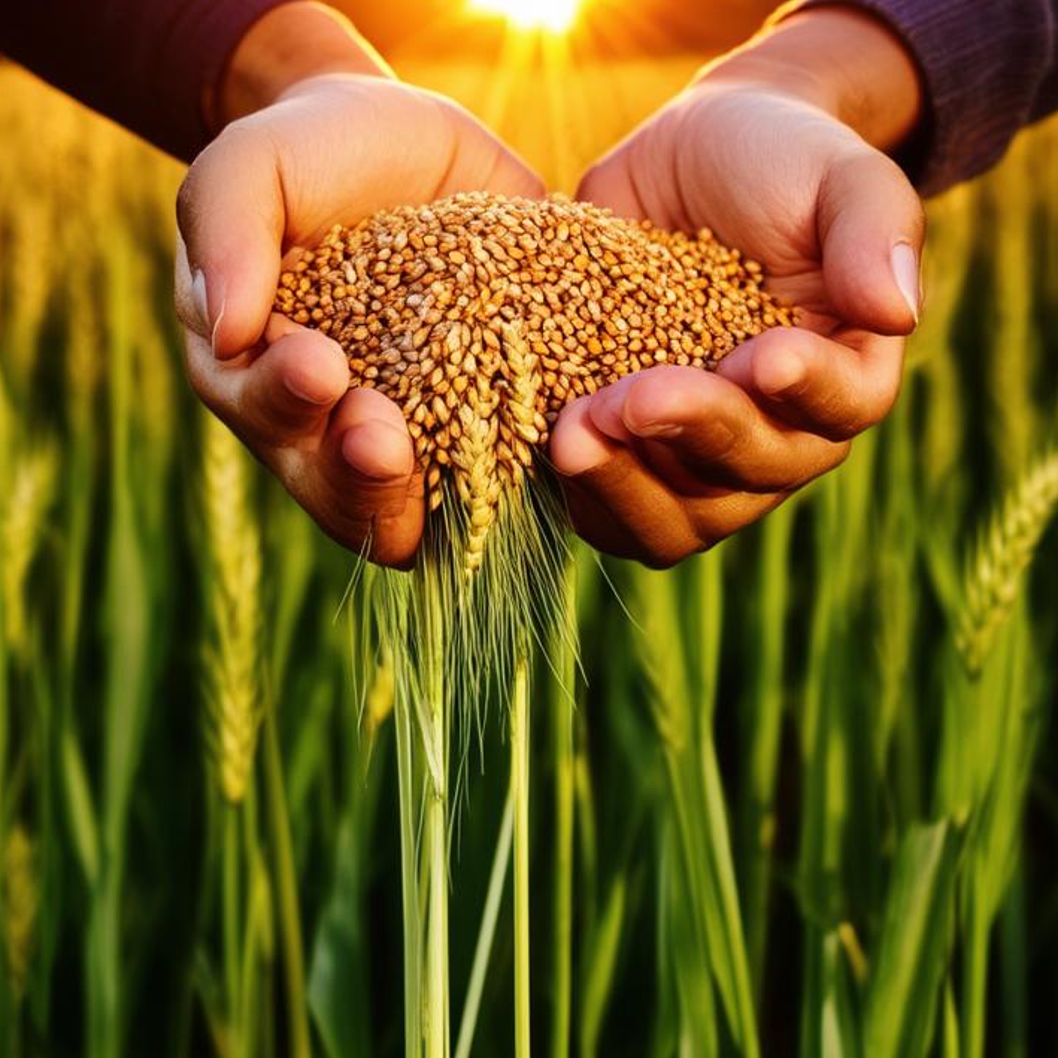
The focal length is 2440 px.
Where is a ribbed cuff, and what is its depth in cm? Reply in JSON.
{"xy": [954, 36], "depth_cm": 77.2}
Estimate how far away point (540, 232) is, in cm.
64.3
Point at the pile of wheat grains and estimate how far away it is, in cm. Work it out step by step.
Position in the image: (515, 317)
Endpoints: (281, 311), (785, 306)
Size in the image = √((785 - 281)² + (311 - 306)²) = 504 px
True size ≈ 12.9 cm
Depth = focal length × true size / size in the image = 2440 × 12.9 / 504 = 62.5 cm
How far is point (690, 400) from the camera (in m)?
0.571
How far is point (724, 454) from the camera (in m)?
0.597
